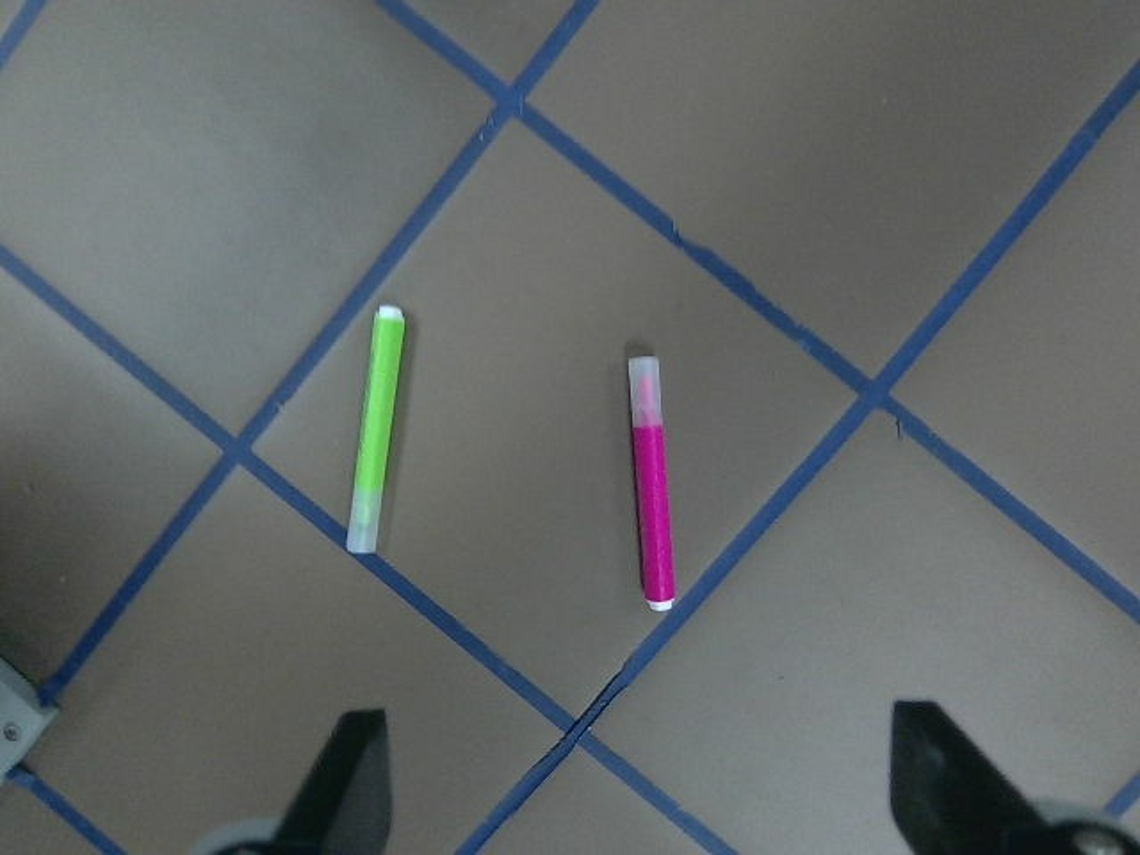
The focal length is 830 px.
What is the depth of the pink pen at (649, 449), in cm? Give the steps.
Actual span ≈ 13.0 cm
Opposite edges: (644, 356), (660, 609)
Span in pixels = √((660 - 644)² + (609 - 356)²) = 254 px
Depth = focal length × actual span / span in pixels = 830 × 13.0 / 254 = 42.5 cm
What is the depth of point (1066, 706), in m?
0.42
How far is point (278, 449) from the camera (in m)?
0.45
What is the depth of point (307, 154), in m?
0.43
